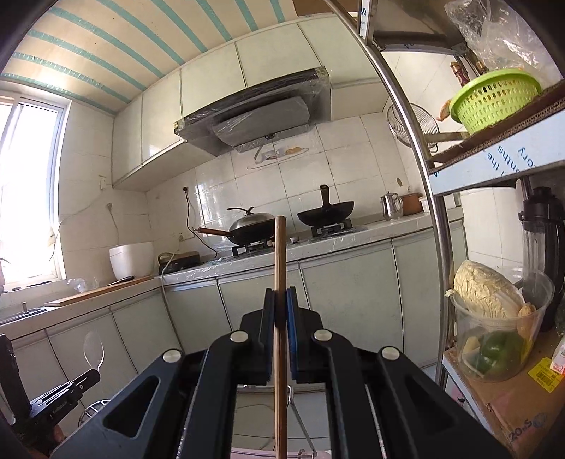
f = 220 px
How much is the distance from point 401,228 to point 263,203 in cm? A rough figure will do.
95 cm.

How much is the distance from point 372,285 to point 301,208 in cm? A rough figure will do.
77 cm.

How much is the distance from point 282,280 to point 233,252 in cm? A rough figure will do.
110 cm.

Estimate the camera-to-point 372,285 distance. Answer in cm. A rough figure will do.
83 cm.

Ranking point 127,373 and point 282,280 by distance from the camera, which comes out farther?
Point 127,373.

